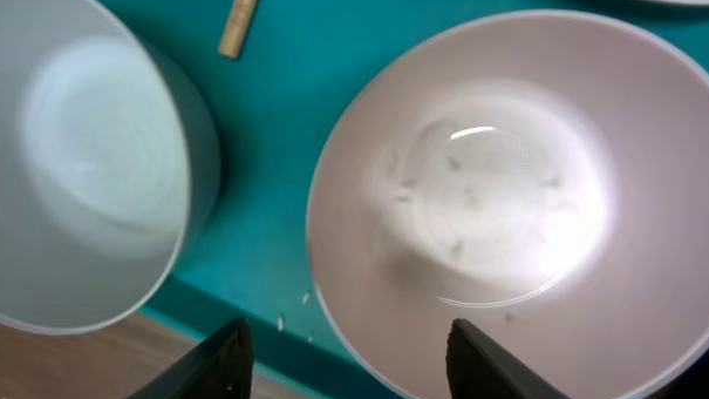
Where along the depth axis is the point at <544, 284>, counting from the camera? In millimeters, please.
144 millimeters

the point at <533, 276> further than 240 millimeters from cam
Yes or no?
No

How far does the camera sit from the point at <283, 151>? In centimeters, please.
16.0 centimeters

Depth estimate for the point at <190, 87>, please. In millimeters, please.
149 millimeters

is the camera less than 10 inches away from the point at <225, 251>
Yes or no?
Yes

